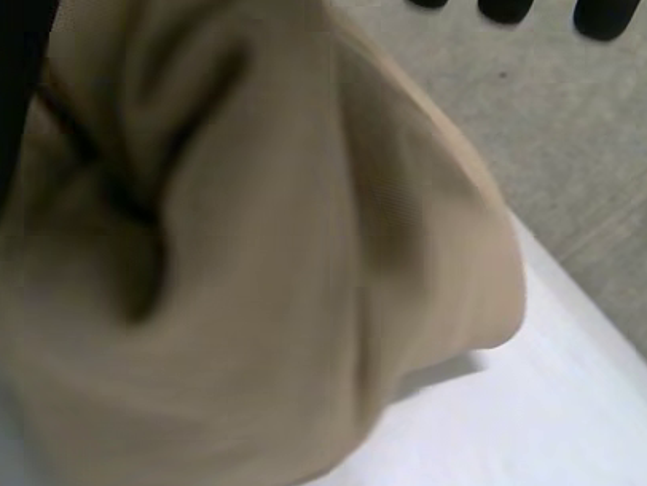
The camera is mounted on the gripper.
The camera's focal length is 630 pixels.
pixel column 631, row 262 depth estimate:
63.2 centimeters
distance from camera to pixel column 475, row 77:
75.6 centimeters
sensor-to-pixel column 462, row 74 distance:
76.7 centimeters
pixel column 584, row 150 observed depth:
67.1 centimeters
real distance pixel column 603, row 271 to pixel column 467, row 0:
37.3 centimeters
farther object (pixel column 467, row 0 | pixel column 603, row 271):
Pixel column 467, row 0
